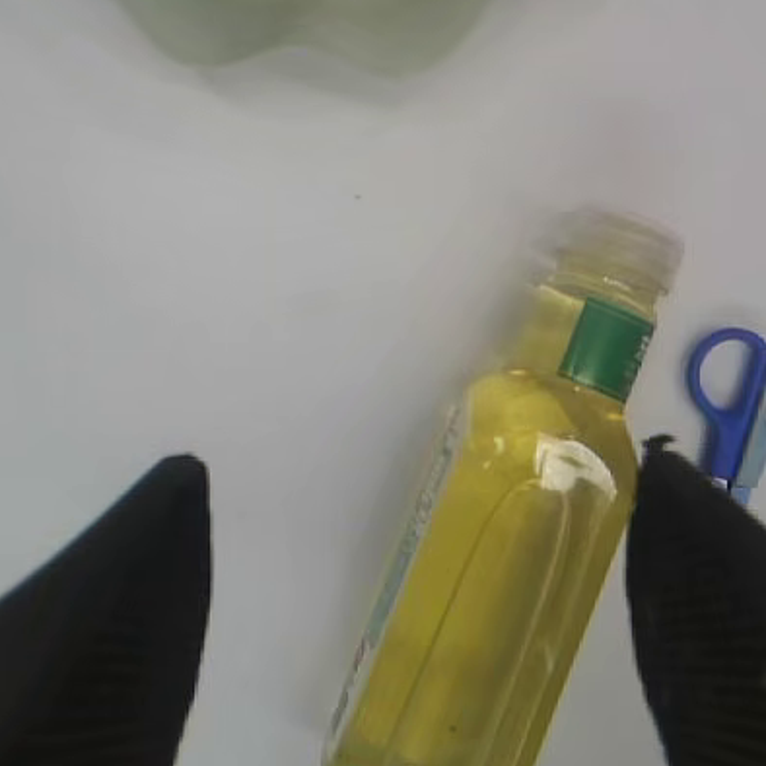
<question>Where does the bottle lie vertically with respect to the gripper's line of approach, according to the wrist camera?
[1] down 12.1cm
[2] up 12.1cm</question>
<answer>[1] down 12.1cm</answer>
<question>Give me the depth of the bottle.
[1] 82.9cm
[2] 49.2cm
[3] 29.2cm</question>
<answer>[3] 29.2cm</answer>
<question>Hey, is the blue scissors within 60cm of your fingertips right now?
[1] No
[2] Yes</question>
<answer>[2] Yes</answer>
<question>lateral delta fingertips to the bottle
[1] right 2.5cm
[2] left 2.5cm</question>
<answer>[1] right 2.5cm</answer>
